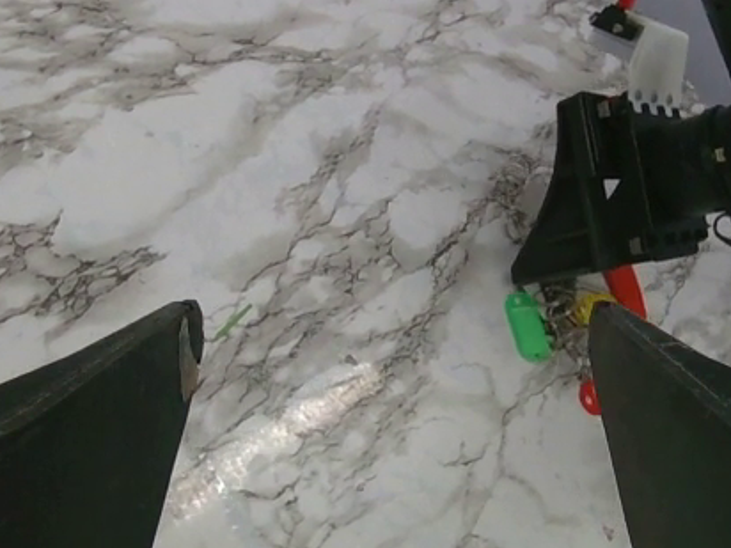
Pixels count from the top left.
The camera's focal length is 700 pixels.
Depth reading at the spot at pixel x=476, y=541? Approx. 37.7 cm
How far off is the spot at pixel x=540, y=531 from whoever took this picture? Approx. 39.2 cm
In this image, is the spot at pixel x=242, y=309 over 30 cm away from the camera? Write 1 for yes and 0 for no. 1
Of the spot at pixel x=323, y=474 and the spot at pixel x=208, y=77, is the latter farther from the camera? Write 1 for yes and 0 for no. 1
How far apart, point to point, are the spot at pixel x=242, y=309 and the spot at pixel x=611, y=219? Approx. 21.0 cm
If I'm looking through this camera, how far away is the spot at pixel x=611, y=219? Approx. 37.3 cm
